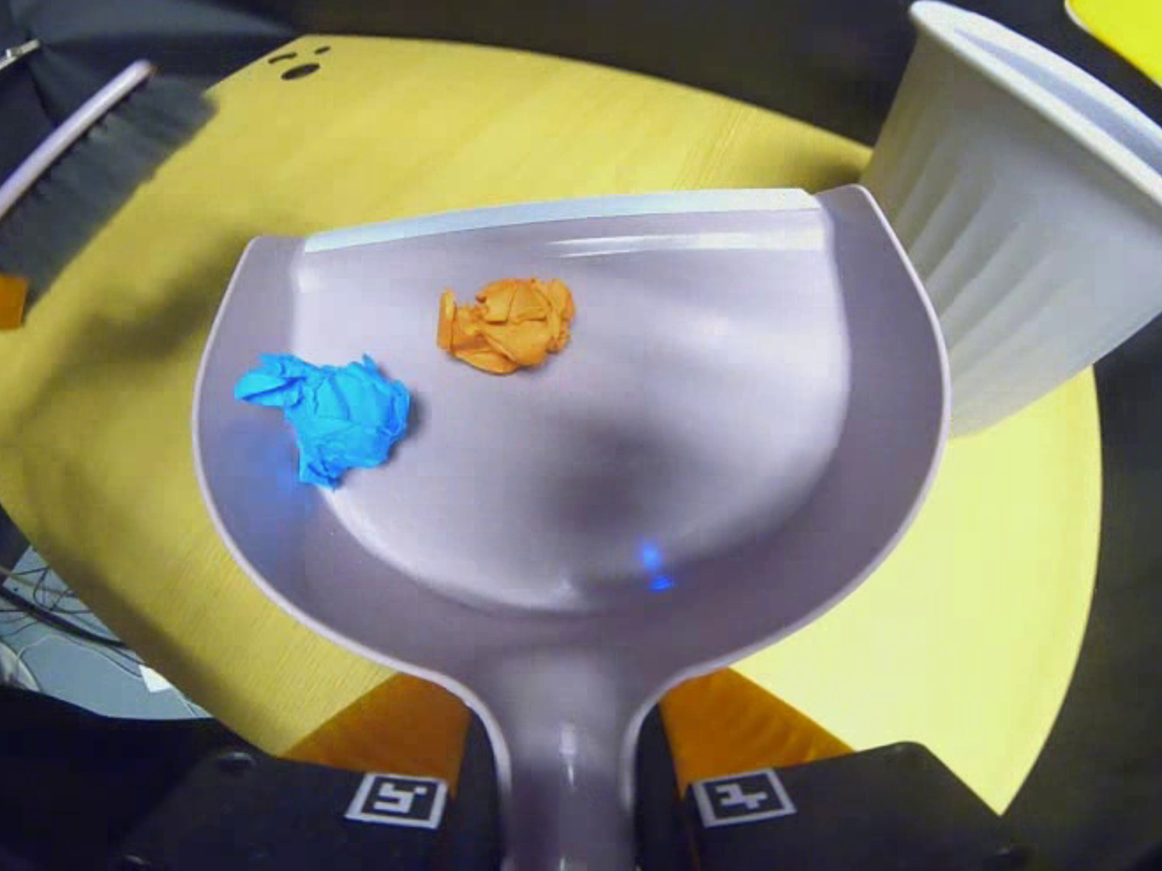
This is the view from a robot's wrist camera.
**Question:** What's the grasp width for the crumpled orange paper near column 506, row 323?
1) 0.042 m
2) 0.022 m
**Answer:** 1

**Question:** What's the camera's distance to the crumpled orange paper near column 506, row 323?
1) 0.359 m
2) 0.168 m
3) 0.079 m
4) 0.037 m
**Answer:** 2

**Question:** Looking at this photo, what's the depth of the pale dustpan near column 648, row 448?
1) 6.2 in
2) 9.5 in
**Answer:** 1

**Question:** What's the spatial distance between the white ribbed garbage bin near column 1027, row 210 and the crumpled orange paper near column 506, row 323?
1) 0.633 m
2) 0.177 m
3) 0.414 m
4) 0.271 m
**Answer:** 2

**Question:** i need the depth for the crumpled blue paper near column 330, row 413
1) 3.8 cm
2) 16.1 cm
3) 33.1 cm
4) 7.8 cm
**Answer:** 2

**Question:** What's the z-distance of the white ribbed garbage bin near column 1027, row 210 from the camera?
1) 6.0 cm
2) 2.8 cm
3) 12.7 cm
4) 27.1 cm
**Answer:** 3

